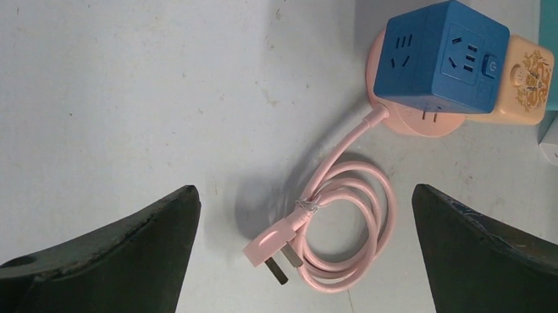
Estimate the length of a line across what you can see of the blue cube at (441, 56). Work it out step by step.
Physical size ~ 8.0 cm
Opposite edges: (383, 44), (502, 69)
Apparent size = sqrt((502 - 383)**2 + (69 - 44)**2) = 122 px
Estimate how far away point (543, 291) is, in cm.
6.6
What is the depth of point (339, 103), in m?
0.29
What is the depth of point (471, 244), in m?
0.09
